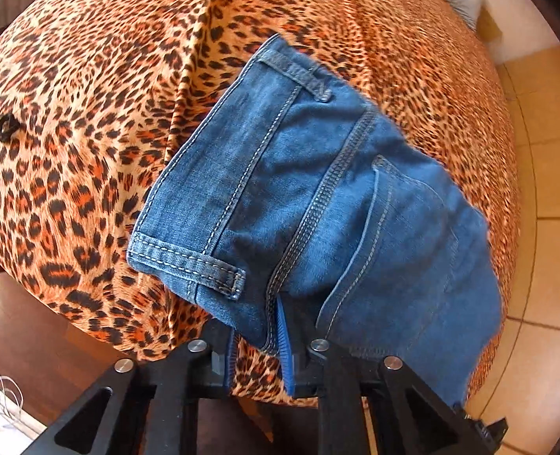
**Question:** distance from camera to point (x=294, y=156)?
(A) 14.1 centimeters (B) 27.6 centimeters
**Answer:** A

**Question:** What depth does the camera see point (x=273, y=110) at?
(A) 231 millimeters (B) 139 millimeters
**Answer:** B

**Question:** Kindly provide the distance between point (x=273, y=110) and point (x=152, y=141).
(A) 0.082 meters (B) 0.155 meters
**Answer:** A

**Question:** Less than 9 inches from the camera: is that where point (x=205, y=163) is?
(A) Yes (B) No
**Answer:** A

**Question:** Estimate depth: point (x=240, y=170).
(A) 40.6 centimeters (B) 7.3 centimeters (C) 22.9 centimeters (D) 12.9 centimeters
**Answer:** D

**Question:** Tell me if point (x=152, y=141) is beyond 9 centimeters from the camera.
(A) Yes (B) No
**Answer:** A

